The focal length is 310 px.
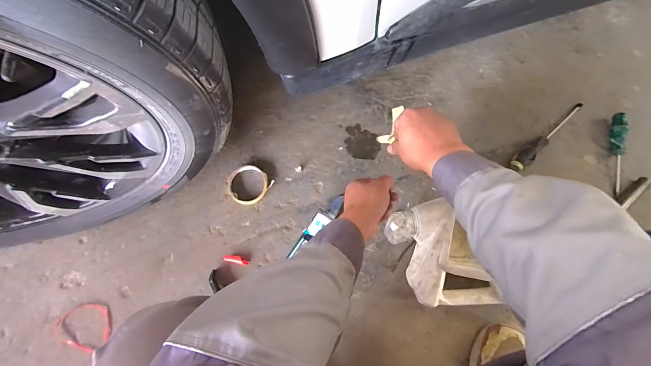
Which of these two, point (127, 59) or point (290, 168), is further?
point (290, 168)

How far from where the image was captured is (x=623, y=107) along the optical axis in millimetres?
714

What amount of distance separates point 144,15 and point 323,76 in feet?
0.674

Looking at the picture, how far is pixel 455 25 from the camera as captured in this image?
0.386m

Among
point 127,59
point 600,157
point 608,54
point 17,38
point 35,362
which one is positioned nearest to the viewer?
point 17,38

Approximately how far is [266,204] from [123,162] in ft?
0.893

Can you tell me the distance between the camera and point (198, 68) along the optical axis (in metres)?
0.321

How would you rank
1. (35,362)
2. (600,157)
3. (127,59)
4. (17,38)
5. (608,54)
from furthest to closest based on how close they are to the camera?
(608,54)
(600,157)
(35,362)
(127,59)
(17,38)

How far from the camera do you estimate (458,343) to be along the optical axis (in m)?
0.590

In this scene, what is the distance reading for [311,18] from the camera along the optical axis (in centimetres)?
27.6

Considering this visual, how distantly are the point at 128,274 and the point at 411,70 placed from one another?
0.754 metres

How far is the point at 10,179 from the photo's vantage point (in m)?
0.434

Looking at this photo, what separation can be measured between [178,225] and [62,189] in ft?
0.645

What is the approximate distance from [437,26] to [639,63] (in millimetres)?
749

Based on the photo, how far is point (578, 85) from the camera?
0.750 meters

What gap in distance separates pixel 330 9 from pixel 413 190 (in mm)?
464

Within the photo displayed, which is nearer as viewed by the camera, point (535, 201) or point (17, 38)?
point (17, 38)

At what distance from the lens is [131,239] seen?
24.25 inches

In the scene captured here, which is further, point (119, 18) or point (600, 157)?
point (600, 157)

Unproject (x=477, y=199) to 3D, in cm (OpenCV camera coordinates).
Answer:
(15.4, 1.7, 31.2)

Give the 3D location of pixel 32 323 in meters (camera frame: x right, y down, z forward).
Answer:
(-0.543, 0.260, 0.573)

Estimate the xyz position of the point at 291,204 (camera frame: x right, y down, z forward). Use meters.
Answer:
(-0.072, 0.046, 0.651)

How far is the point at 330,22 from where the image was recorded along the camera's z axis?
0.301 metres
